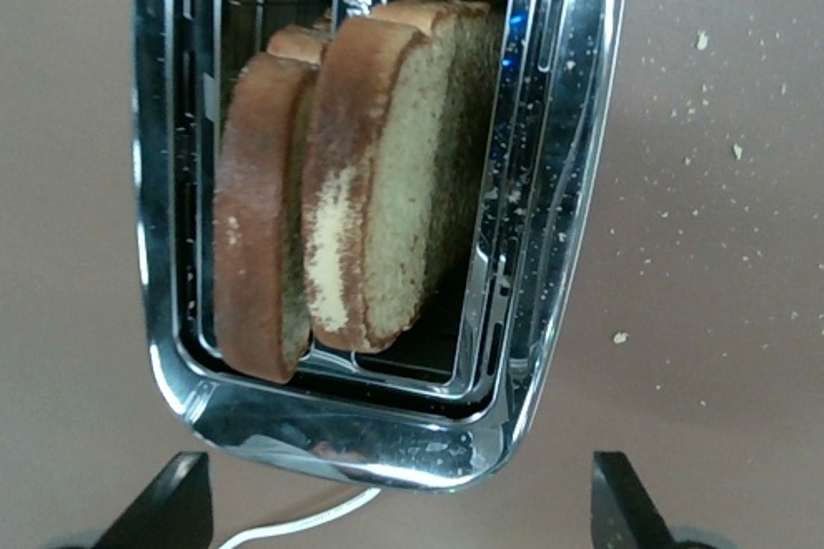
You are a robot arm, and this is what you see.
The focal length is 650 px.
Along the gripper's own axes, the bread slice at column 400, row 115 is offset from the fingertips by 0.001 metres left, 0.089 metres up and 0.012 metres forward.
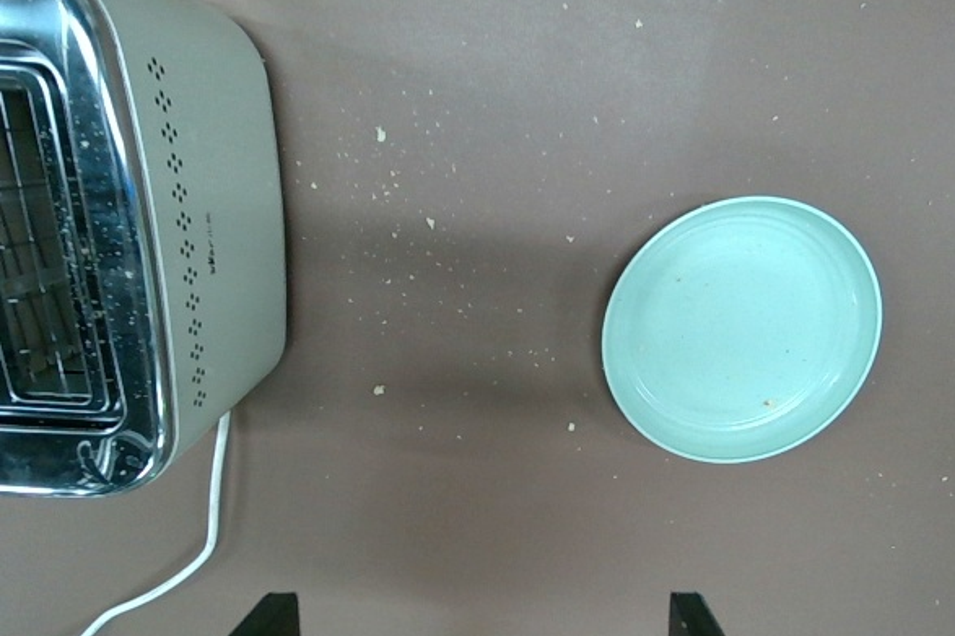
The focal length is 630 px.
Along the gripper's own axes, the crumb-dotted blue plate at column 742, row 321 is offset from the fingertips by 0.170 metres right, 0.070 metres up and 0.308 metres forward.
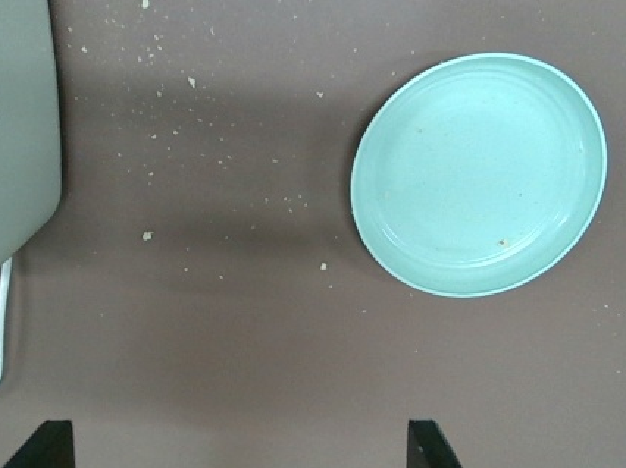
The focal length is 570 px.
Along the gripper's own axes, the crumb-dotted blue plate at column 481, row 166 is offset from the fingertips by 0.173 metres right, 0.077 metres up and 0.302 metres forward.
